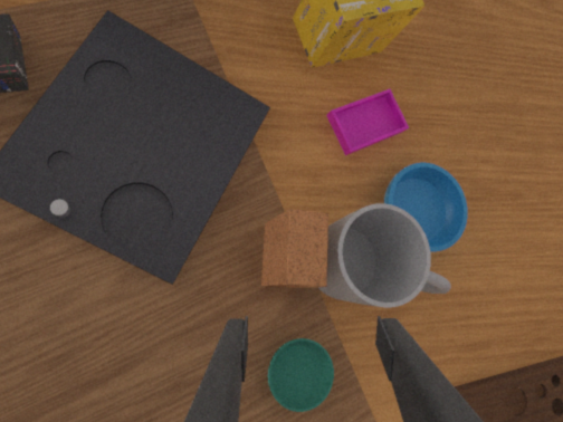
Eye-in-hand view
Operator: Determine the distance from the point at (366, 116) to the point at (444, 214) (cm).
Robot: 12.4 centimetres.
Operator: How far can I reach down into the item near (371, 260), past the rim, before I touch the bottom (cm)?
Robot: 7.5 centimetres.
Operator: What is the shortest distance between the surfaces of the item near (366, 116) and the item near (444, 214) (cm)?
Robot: 3.5 centimetres.
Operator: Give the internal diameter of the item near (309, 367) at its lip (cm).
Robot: 5.2 centimetres.
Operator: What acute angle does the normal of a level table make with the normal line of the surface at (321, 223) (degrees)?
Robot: 1°.
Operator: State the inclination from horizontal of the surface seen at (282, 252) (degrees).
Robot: 90°.
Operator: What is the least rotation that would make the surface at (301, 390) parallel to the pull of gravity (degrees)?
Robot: 90°.
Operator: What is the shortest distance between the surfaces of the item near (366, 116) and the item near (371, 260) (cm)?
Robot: 6.6 centimetres.
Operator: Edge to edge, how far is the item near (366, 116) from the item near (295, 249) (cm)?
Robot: 8.7 centimetres.
